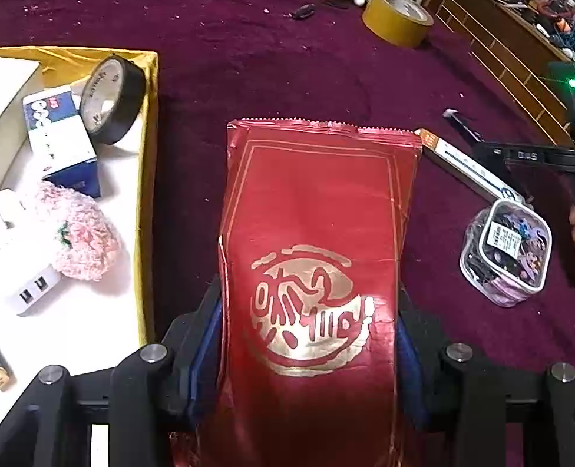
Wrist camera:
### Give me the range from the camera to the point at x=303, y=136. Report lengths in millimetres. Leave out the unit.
132

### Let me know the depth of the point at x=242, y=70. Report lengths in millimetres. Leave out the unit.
318

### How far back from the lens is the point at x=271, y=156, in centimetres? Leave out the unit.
12.4

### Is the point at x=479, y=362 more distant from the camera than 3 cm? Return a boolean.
True

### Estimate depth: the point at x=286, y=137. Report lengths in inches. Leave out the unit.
5.2

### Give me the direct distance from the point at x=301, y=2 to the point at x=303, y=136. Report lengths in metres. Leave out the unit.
0.456

